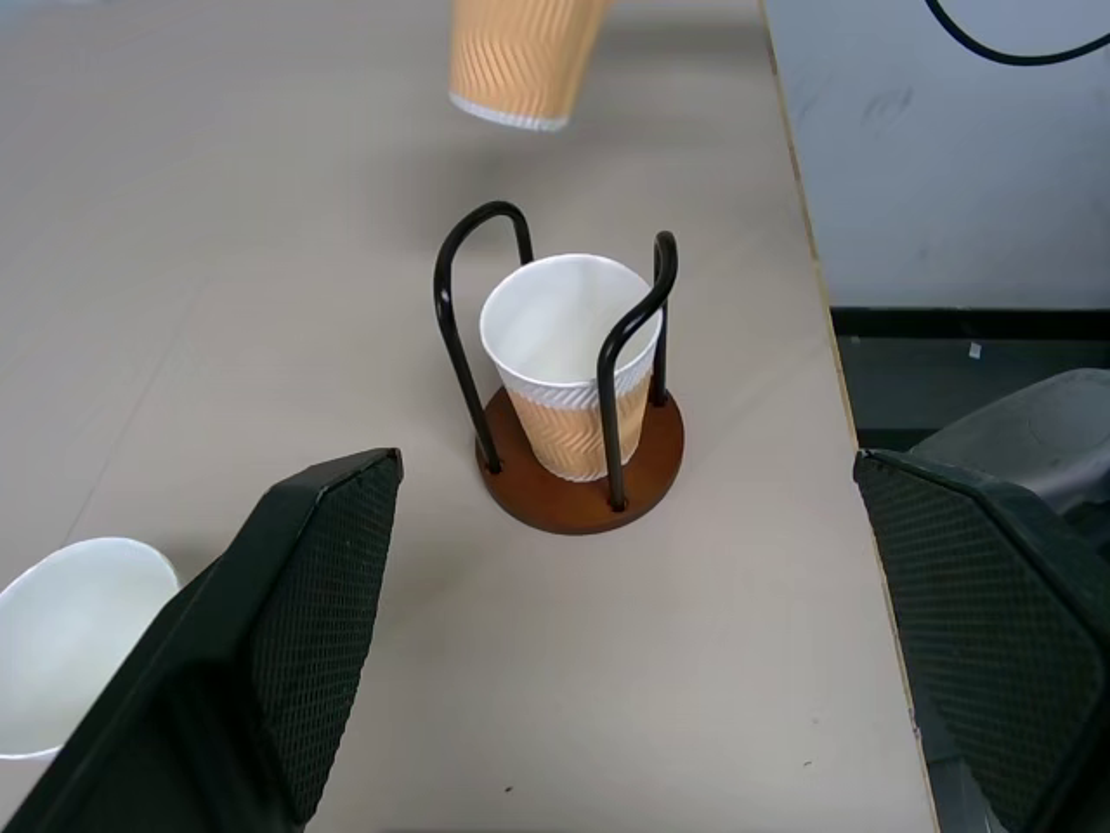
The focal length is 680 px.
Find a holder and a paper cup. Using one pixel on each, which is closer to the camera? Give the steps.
Holder: pixel (545, 502), depth ~ 32.6 cm
Paper cup: pixel (517, 51), depth ~ 27.1 cm
Depths: 27.1 < 32.6
Closer: paper cup
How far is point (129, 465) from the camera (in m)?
0.372
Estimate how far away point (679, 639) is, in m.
0.291
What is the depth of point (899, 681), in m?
0.271
